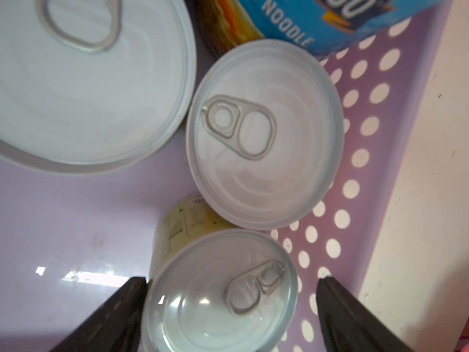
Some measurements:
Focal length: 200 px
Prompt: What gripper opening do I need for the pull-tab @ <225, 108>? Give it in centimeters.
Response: 2.0 cm.

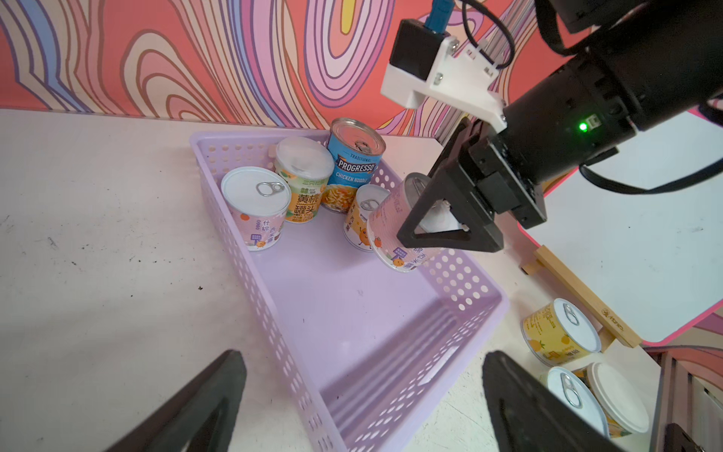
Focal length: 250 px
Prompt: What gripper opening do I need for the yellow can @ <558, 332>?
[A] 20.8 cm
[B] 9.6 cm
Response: [B]

